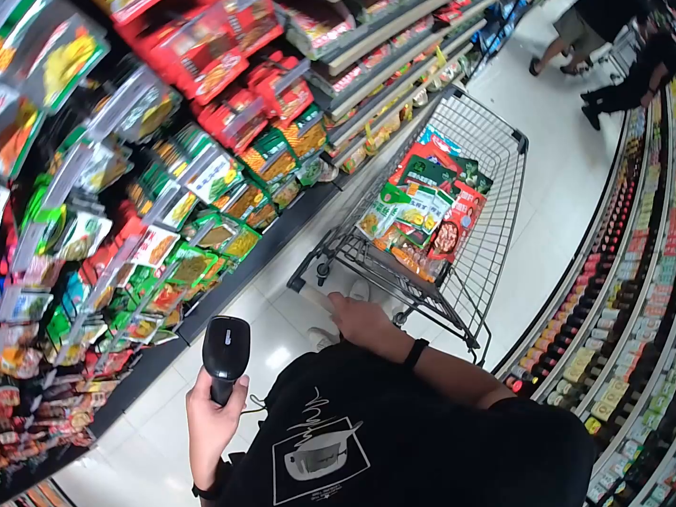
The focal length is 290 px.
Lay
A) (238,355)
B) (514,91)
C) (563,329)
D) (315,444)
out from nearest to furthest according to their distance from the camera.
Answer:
(315,444) → (238,355) → (563,329) → (514,91)

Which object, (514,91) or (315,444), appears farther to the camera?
(514,91)

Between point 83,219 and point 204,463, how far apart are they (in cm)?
45.1

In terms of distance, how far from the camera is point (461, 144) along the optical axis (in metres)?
1.104

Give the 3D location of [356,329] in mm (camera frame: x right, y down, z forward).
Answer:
(39, 151, 566)

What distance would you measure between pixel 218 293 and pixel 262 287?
0.814 ft

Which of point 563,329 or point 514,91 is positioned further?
point 514,91

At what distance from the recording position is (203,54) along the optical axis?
0.336m

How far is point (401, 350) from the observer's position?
1.711 ft

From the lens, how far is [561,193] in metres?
1.611

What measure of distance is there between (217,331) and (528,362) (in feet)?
5.655

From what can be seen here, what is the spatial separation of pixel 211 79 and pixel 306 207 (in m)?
1.088

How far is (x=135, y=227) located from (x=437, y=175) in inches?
37.23

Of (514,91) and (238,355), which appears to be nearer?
(238,355)

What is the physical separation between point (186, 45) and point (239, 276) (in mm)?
1267

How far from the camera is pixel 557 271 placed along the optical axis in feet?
5.171

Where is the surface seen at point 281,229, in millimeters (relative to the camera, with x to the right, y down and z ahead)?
(-295, -125, 1493)

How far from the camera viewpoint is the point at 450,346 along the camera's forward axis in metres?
1.517

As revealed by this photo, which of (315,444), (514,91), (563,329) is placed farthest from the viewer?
(514,91)

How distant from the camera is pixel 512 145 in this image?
0.911 metres

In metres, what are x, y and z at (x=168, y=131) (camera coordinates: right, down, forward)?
(-0.492, -0.357, 0.693)

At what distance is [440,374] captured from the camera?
471mm

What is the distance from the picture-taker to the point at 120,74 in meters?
0.269
